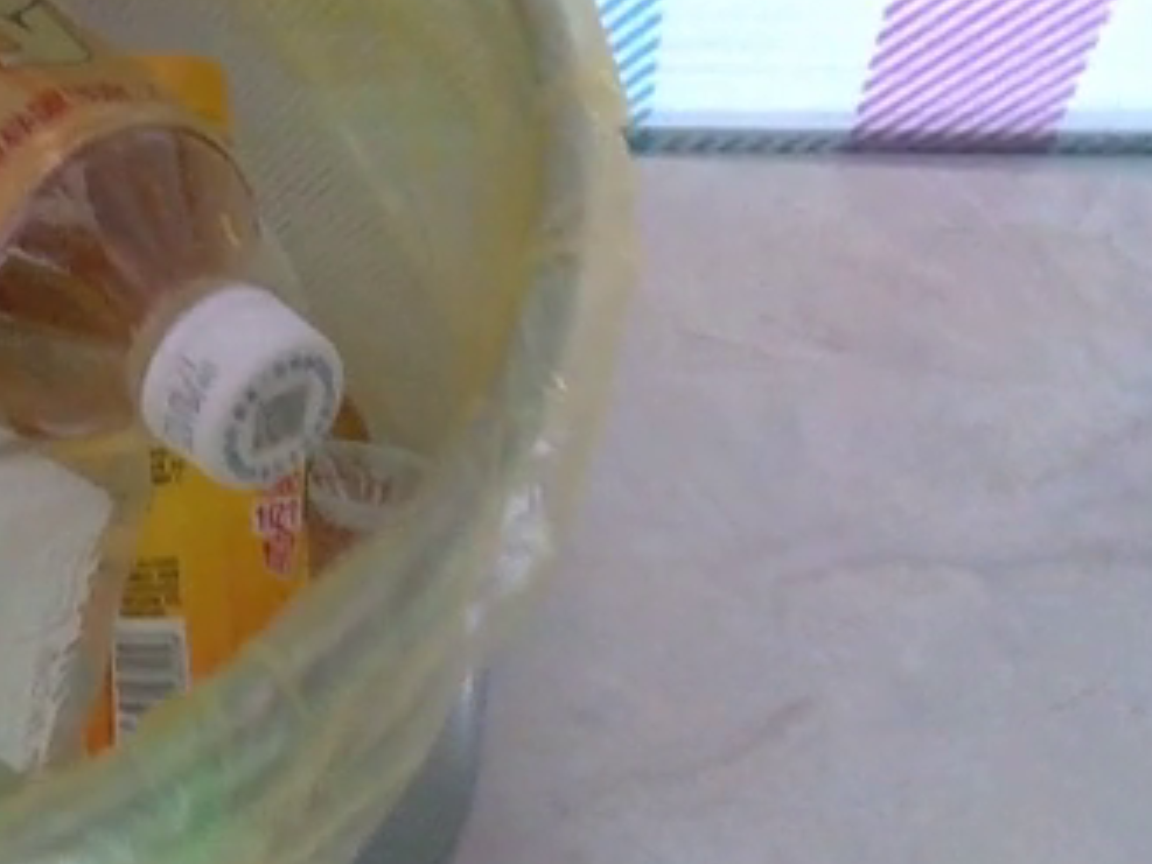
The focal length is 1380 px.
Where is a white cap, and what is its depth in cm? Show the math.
Pixel: (243, 383)
Edges: (169, 332), (318, 444)
Span in pixels = √((318 − 169)² + (444 − 332)²) = 186 px
Real span ≈ 3.2 cm
Depth = focal length × real span / span in pixels = 1380 × 3.2 / 186 = 23.7 cm
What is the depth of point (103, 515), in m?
0.275
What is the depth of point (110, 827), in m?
0.171
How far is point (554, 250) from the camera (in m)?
0.209
